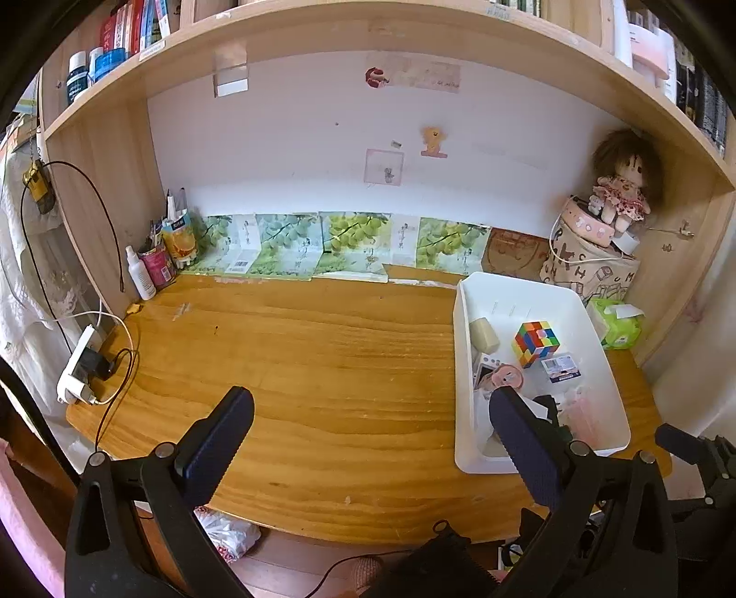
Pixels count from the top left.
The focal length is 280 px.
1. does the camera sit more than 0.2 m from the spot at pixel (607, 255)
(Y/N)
Y.
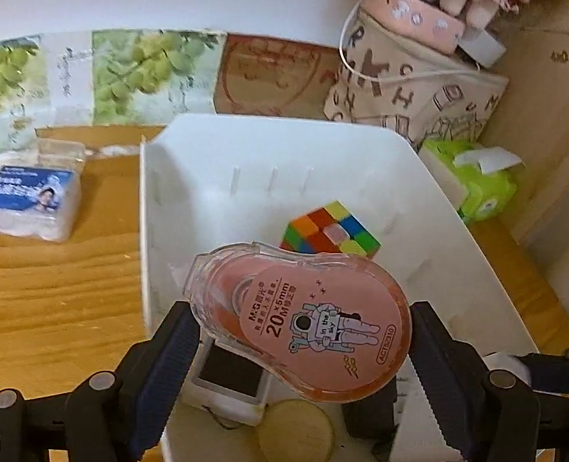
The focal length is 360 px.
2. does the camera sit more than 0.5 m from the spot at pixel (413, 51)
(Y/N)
N.
